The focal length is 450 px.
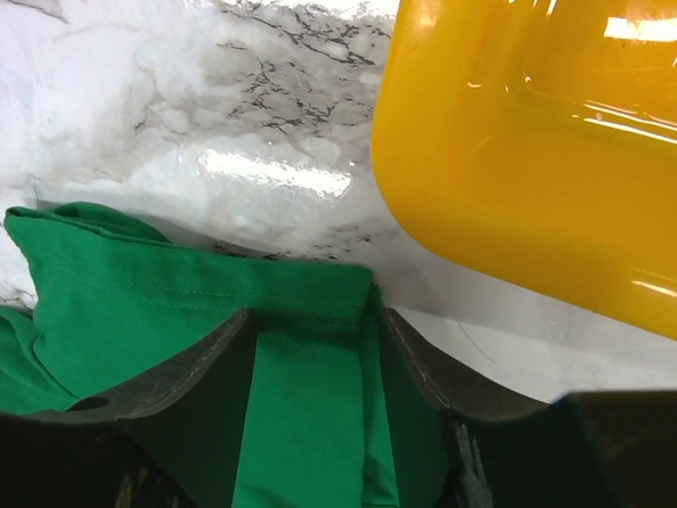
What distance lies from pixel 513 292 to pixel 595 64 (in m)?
0.067

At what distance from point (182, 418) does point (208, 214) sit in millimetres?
104

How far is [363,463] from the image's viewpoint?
184 millimetres

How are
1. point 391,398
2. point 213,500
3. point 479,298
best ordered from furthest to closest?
point 479,298 > point 391,398 > point 213,500

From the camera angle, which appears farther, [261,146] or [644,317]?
[261,146]

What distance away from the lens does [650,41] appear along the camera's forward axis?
0.319ft

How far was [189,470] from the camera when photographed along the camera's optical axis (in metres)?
0.081

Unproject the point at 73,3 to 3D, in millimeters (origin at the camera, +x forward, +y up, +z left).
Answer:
(147, 83, 88)

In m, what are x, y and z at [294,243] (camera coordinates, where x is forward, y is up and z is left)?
(0.161, 0.004, 0.016)

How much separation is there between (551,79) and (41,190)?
0.204 m

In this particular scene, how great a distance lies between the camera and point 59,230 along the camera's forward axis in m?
0.175

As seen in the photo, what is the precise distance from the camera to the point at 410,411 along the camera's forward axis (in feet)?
0.294

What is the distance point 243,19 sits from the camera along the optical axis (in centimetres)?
13.0

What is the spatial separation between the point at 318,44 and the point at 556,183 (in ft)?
0.258

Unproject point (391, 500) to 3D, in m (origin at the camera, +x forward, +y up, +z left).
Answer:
(0.197, -0.110, -0.024)

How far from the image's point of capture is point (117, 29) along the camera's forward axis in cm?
14.5

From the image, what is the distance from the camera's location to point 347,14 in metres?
0.119

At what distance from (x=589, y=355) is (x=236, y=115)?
0.448 feet

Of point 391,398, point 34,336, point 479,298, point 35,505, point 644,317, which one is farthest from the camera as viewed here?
point 34,336

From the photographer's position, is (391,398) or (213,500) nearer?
(213,500)

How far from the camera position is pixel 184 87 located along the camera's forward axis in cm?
14.7

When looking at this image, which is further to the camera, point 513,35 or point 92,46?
point 92,46

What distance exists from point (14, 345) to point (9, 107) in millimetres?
130
